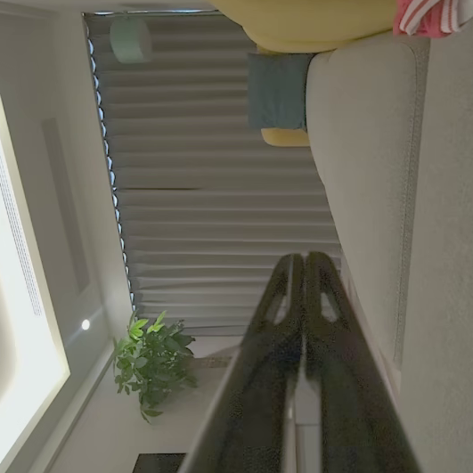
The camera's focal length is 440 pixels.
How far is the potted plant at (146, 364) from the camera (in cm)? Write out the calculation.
Physical span: about 73.9 cm
Edge pixels: (117, 388), (185, 334)
Apparent span = sqrt((185 - 117)^2 + (388 - 334)^2) = 87 px
Depth = focal length * physical span / apparent span = 440 * 73.9 / 87 = 373.7 cm
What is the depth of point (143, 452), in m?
3.182
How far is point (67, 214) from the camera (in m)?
3.785
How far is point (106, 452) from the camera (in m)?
3.196
